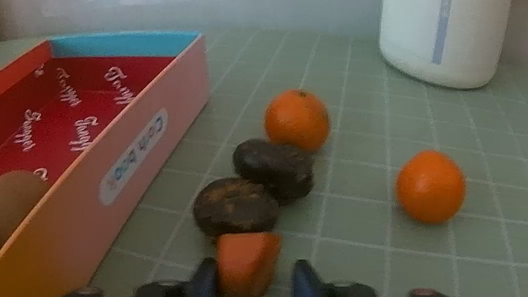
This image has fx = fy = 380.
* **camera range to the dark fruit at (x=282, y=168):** 187 mm
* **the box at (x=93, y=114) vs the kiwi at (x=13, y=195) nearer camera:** the kiwi
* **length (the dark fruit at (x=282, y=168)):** 43 mm
